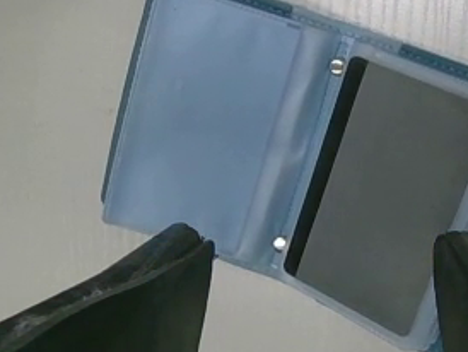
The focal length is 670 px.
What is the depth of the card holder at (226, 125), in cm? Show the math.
True size ≈ 9.7 cm
Opposite edges: (292, 284), (380, 36)
Apparent size = √((380 − 292)² + (284 − 36)²) = 263 px
Depth = focal length × true size / apparent size = 670 × 9.7 / 263 = 24.7 cm
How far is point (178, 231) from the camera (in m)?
0.13
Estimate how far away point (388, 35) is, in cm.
23.8
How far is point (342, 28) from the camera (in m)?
0.24
